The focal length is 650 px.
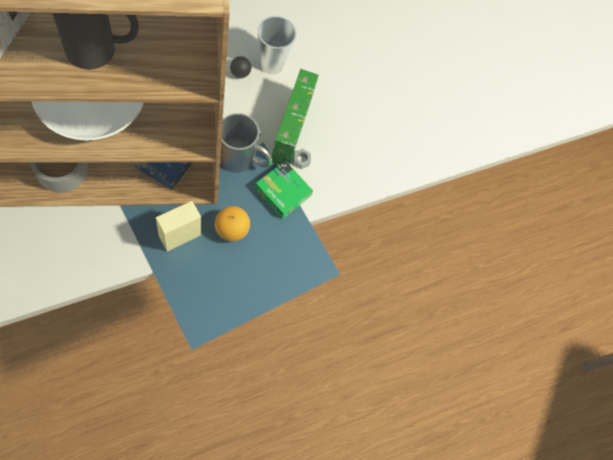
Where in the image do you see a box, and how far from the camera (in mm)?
(179, 225), 1075 mm

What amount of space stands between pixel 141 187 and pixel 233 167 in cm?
17.1

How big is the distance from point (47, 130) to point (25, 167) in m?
0.19

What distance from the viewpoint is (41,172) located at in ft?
3.81

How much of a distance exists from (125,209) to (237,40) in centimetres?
42.9

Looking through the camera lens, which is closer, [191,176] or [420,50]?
[191,176]

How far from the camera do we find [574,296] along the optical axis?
1944mm

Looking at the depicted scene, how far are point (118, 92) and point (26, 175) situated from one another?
0.41 m

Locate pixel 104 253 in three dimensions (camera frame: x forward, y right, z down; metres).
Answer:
(1.136, -0.355, 0.041)

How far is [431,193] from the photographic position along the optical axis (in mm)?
1992

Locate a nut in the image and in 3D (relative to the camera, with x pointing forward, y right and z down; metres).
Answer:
[304, 154], at (1.253, -0.005, -0.145)

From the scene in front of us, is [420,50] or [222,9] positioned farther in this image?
[420,50]

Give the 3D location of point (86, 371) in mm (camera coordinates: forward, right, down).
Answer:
(1659, -566, 365)

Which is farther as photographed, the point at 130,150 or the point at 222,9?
the point at 130,150

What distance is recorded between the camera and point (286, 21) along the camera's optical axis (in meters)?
1.24

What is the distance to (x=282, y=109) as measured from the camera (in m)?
1.29

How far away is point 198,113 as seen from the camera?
3.452ft

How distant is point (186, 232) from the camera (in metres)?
1.12

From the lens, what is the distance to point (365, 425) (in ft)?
5.65

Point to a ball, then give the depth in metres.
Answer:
(240, 67), 1.264 metres
